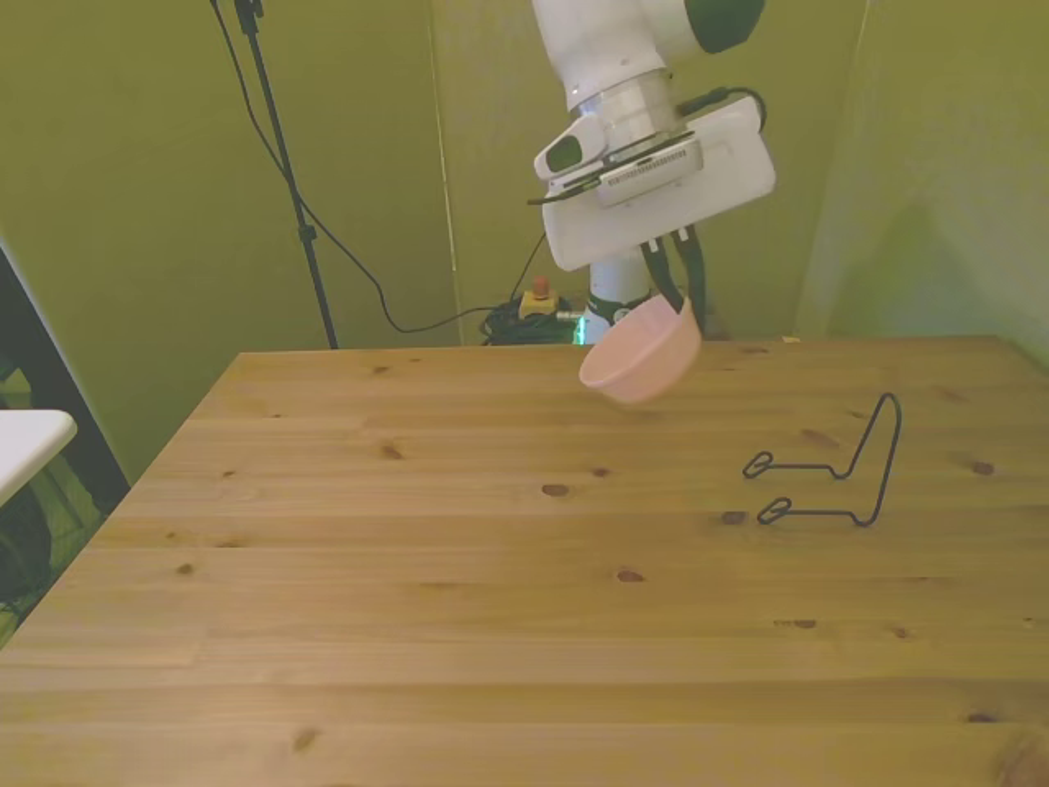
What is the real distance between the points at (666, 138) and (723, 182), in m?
0.061
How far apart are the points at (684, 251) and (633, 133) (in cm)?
11.3
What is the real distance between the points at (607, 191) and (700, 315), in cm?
14.0
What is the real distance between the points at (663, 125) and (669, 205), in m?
0.066
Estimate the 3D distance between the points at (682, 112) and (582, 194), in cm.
10.5
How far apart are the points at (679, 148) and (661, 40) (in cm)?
10.4
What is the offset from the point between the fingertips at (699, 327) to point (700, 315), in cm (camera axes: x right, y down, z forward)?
-0.2, -0.9, -1.4
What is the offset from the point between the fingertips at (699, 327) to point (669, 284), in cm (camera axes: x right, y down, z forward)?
-3.2, -3.6, -1.9
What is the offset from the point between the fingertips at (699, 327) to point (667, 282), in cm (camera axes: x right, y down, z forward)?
-3.3, -3.8, -1.9
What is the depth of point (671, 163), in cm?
54.9
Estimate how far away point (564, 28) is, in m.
0.509
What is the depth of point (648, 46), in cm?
51.8
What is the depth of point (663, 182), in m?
0.555
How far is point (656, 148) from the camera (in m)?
0.537
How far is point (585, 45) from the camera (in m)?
0.507
